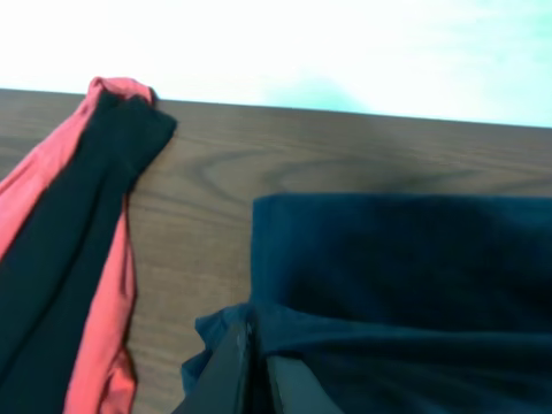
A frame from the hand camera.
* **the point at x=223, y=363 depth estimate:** 6.9 cm
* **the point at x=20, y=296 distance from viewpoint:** 29.7 cm
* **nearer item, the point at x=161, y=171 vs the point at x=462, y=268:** The point at x=462, y=268
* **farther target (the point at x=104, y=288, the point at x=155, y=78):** The point at x=155, y=78
